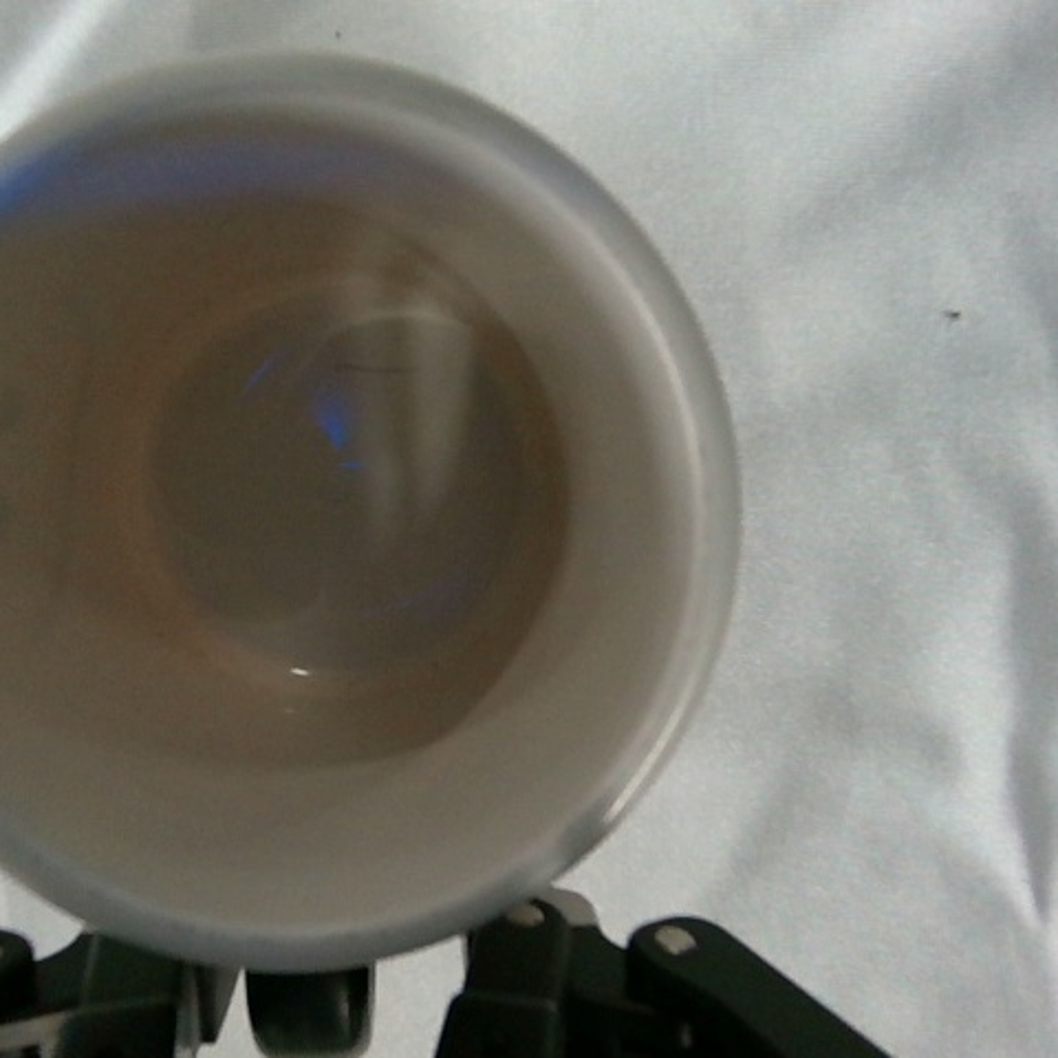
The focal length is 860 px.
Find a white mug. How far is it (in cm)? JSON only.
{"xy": [281, 479], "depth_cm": 16.4}
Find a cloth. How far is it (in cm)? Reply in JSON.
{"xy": [869, 181], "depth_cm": 16.7}
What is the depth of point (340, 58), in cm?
15.5
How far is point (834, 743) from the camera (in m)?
0.179
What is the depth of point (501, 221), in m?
0.138
